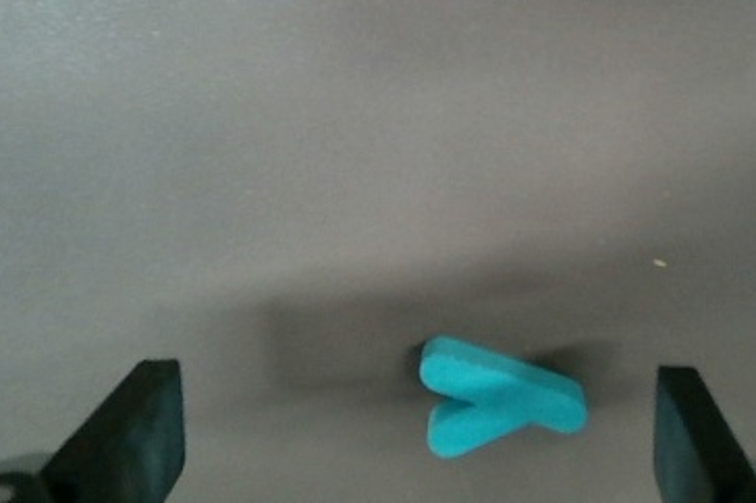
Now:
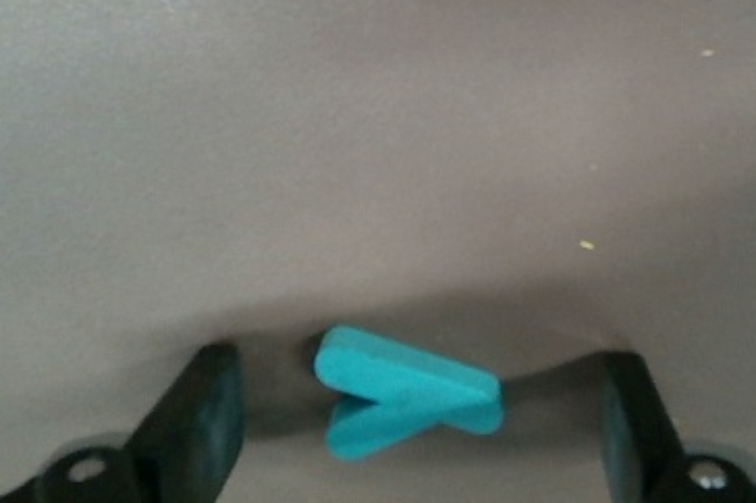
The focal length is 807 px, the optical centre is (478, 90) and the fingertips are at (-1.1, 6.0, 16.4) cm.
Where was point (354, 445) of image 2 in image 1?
[454, 444]
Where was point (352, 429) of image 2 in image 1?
[451, 429]
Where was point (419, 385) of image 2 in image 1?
[510, 389]
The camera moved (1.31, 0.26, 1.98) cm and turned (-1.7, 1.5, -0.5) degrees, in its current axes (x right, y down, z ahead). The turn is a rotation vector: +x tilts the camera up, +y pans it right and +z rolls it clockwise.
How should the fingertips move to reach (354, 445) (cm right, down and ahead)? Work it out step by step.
Same point in image 1: (454, 444)
Lens distortion: small
Without the rotation = (454, 444) rotated by (1.7, -1.5, 0.5) degrees = (430, 416)
Shift in x = 430 - 354 = 76 px
Pixels from centre = 430 - 478 = -48 px
Depth = (focal length * move right - pixels from centre * move ahead) / shift = (807 * 1.31 - (-48) * 1.98) / 76 = (1057.17 - (-95.04)) / 76 = 1152.21 / 76 = 15.2 cm
Right of the camera = (x - centre x) * depth / focal length = (354 - 478) * 15.2 / 807 = -2.3 cm
Down from the camera = (y - centre y) * depth / focal length = (445 - 90) * 15.2 / 807 = 6.7 cm
Offset = (right, down, depth) - fingertips = (-2.3, 6.7, 15.2) - (-1.1, 6.0, 16.4) = (-1.2, 0.7, -1.2) cm
Between the fingers? yes
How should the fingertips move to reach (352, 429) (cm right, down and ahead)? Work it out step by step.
Same point in image 1: (451, 429)
Lens distortion: small
Without the rotation = (451, 429) rotated by (1.7, -1.5, 0.5) degrees = (427, 401)
Shift in x = 427 - 352 = 75 px
Pixels from centre = 427 - 478 = -51 px
Depth = (focal length * move right - pixels from centre * move ahead) / shift = (807 * 1.31 - (-51) * 1.98) / 75 = (1057.17 - (-100.98)) / 75 = 1158.15 / 75 = 15.4 cm
Right of the camera = (x - centre x) * depth / focal length = (352 - 478) * 15.4 / 807 = -2.4 cm
Down from the camera = (y - centre y) * depth / focal length = (429 - 90) * 15.4 / 807 = 6.5 cm
Offset = (right, down, depth) - fingertips = (-2.4, 6.5, 15.4) - (-1.1, 6.0, 16.4) = (-1.3, 0.5, -1.0) cm
Between the fingers? yes
